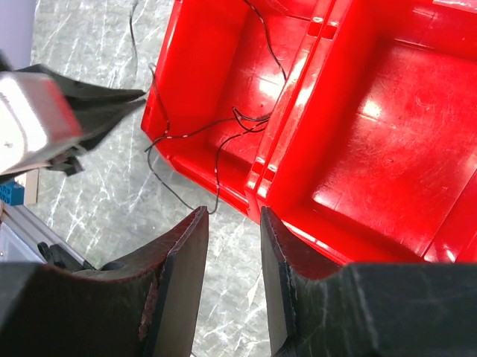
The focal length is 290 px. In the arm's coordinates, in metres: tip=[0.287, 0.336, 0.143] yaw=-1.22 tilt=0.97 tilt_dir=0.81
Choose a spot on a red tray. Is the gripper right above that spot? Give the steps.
Red tray: pixel (363, 159)
Spot straight below the gripper: (316, 193)
Offset right in the picture ≈ 0.037 m
Offset up in the picture ≈ 0.029 m
Picture right, in the arm's axes = (cos(yaw), sin(yaw)) = (cos(-1.22), sin(-1.22)) = (0.344, -0.939)
Picture up, in the arm's axes = (-sin(yaw), cos(yaw)) = (0.939, 0.344)
Move = offset right · picture right + offset up · picture up = 0.037 · (0.344, -0.939) + 0.029 · (0.939, 0.344) = (0.040, -0.025) m
Target = tip + move = (0.287, 0.336) + (0.040, -0.025) = (0.327, 0.311) m
Distance to move = √(0.040² + (-0.025)²) = 0.047 m
Lined up (within 0.02 m)? 0.047 ≥ 0.02, so no
